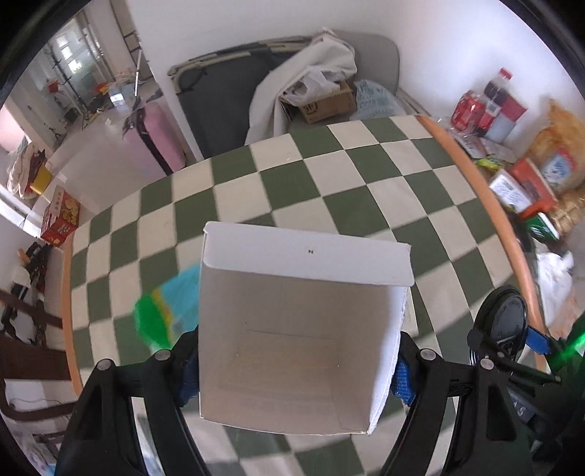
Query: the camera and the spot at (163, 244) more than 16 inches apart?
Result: no
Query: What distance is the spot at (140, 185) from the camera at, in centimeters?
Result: 126.1 centimeters
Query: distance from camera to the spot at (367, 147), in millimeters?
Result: 381 millimeters
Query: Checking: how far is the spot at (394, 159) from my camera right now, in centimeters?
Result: 37.0 centimeters
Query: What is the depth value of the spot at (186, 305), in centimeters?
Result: 25.8 centimeters
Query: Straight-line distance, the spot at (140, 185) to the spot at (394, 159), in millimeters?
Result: 1585 millimeters
